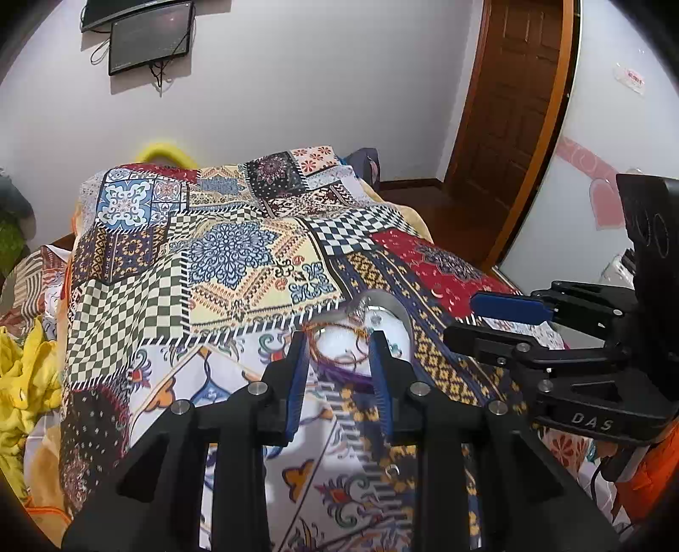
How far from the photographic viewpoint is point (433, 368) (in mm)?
228

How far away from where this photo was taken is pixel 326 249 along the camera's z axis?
0.341 m

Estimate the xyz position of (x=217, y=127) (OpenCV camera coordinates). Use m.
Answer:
(-0.619, -0.733, 1.052)

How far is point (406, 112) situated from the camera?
151.5cm

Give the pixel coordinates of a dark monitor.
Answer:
[148,38]

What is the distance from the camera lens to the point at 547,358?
0.084 metres

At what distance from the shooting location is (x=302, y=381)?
0.317ft

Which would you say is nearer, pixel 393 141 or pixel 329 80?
pixel 329 80

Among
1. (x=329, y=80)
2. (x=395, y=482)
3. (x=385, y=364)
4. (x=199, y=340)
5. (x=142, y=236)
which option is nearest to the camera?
(x=385, y=364)

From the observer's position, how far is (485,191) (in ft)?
5.476

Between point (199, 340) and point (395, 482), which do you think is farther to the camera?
point (199, 340)

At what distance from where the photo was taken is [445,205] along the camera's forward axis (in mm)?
1931

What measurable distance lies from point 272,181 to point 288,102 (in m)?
0.825

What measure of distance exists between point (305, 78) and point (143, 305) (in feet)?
4.469

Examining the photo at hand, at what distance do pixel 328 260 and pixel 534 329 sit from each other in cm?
29.5

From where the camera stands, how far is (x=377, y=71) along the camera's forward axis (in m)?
1.212

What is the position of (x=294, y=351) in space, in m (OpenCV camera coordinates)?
(-0.019, 0.032, 0.103)

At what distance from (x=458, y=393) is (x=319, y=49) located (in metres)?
1.523
